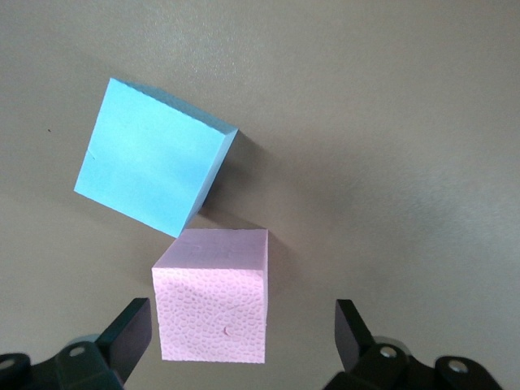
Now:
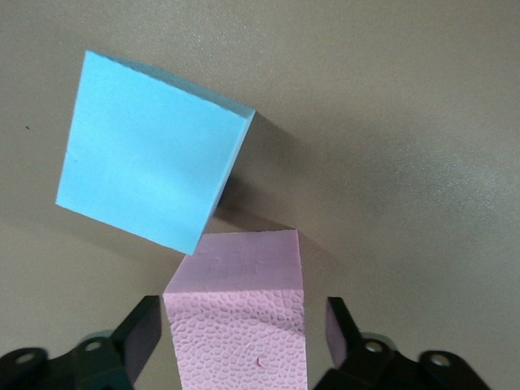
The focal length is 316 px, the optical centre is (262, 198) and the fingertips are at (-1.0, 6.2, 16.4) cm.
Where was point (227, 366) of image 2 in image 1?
[199, 333]
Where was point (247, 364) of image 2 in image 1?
[216, 332]
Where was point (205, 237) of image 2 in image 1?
[190, 230]
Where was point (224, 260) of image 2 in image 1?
[204, 248]
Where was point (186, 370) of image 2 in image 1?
[166, 335]
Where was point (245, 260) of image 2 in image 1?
[221, 249]
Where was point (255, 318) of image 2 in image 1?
[224, 292]
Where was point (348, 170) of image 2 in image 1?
[312, 182]
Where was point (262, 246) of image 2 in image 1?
[237, 240]
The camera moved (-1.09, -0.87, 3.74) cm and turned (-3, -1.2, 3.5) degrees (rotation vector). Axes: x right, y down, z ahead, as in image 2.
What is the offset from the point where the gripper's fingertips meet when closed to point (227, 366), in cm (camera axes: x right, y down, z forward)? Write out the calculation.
Same point in image 1: (199, 333)
Lens distortion: small
Corrected for the turn = (199, 333) rotated by (3, 1.2, -3.5) degrees = (215, 317)
Disparity in y = 317 − 366 = -49 px
Pixels from centre = 317 − 198 = 119 px
Depth = (focal length × move down − pixels from centre × move ahead) / disparity = (316 × (-0.87) − 119 × 3.74) / (-49) = (-274.92 − 445.06) / (-49) = -719.98 / (-49) = 14.7 cm
Right of the camera = (x − centre x) × depth / focal length = (227 − 262) × 14.7 / 316 = -1.6 cm
Down from the camera = (y − centre y) × depth / focal length = (366 − 198) × 14.7 / 316 = 7.8 cm
From the fingertips = (right, down, depth) − fingertips = (-1.6, 7.8, 14.7) − (-1.0, 6.2, 16.4) = (-0.6, 1.6, -1.7) cm
Would the fingertips close on that exact spot? maybe
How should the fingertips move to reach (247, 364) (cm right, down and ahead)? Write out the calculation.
Same point in image 1: (216, 332)
Lens distortion: small
Corrected for the turn = (216, 332) rotated by (3, 1.2, -3.5) degrees = (231, 315)
Disparity in y = 315 − 364 = -49 px
Pixels from centre = 315 − 198 = 117 px
Depth = (focal length × move down − pixels from centre × move ahead) / disparity = (316 × (-0.87) − 117 × 3.74) / (-49) = (-274.92 − 437.58) / (-49) = -712.5 / (-49) = 14.5 cm
Right of the camera = (x − centre x) × depth / focal length = (247 − 262) × 14.5 / 316 = -0.7 cm
Down from the camera = (y − centre y) × depth / focal length = (364 − 198) × 14.5 / 316 = 7.6 cm
From the fingertips = (right, down, depth) − fingertips = (-0.7, 7.6, 14.5) − (-1.0, 6.2, 16.4) = (0.3, 1.4, -1.9) cm
Would the fingertips close on that exact spot? maybe
